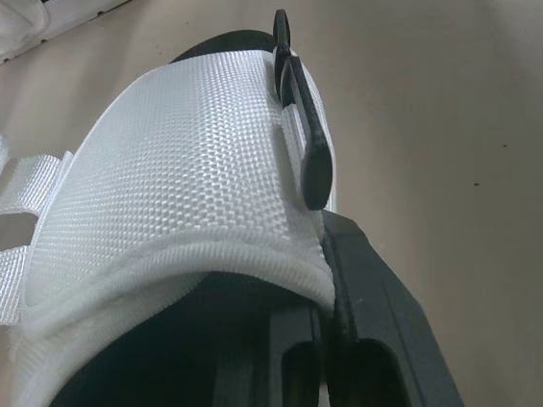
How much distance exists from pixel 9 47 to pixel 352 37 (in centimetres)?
25.0

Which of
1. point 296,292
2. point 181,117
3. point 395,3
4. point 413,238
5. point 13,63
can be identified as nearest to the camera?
point 296,292

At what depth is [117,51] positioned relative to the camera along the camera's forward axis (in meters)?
0.265

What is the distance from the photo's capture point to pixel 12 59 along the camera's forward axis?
28.6 centimetres

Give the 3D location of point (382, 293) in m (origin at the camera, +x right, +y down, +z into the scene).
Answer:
(0.018, 0.015, 0.062)

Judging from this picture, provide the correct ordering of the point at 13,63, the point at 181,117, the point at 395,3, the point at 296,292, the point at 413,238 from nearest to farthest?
1. the point at 296,292
2. the point at 181,117
3. the point at 413,238
4. the point at 395,3
5. the point at 13,63

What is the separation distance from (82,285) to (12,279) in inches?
3.00

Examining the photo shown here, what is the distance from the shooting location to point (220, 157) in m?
0.074

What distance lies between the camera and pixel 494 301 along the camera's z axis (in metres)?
0.113

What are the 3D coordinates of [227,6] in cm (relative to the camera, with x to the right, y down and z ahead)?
(-2.9, -13.0, 25.2)

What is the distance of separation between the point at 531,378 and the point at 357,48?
0.531ft

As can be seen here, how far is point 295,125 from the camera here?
7.6 cm

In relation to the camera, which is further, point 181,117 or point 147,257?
point 181,117

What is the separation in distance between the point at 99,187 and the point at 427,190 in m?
0.112

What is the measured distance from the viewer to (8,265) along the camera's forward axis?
130mm

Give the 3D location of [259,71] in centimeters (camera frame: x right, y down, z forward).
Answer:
(-0.3, -3.7, 10.5)

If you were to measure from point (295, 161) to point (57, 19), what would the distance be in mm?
285

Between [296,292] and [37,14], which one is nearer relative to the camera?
[296,292]

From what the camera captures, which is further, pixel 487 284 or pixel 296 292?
pixel 487 284

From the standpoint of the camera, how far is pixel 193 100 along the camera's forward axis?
0.095 meters

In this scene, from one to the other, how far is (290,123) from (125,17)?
0.872ft

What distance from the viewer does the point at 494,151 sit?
14.0 cm

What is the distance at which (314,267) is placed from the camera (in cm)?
6.1
